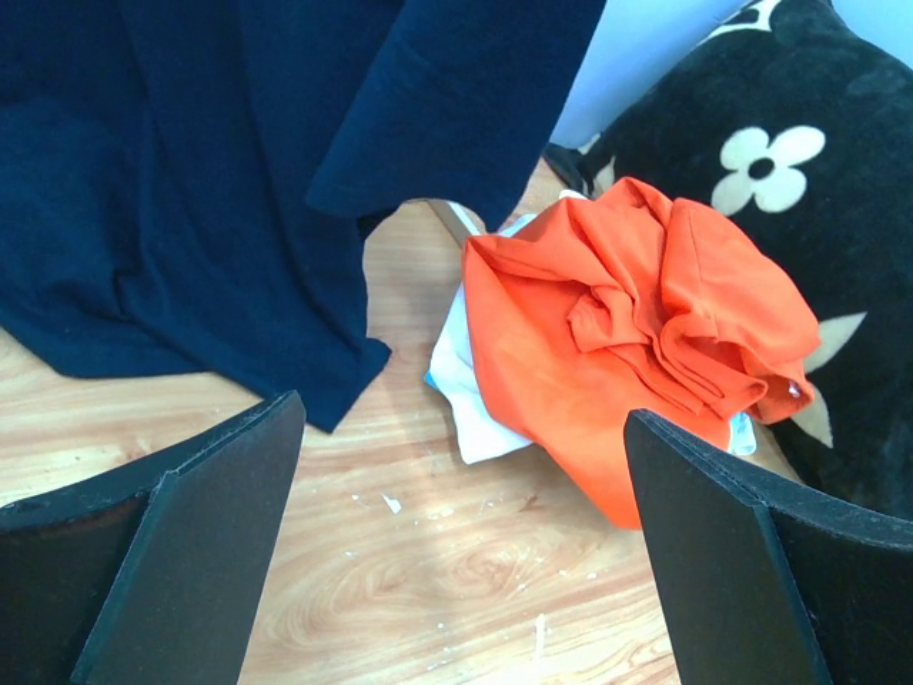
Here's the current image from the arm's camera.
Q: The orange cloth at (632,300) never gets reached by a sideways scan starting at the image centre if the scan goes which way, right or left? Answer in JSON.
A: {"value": "left"}
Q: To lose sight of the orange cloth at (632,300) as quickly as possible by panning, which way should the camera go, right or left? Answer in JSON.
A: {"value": "left"}
